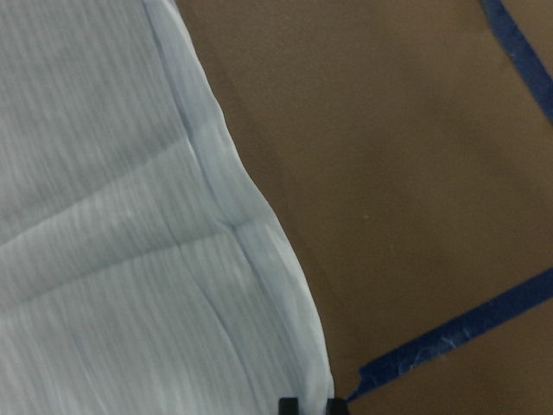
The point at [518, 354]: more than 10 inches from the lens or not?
no

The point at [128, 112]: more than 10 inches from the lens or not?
no

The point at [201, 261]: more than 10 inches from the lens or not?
no

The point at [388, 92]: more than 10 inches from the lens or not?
no

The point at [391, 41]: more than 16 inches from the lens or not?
no

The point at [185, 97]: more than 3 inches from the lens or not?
yes

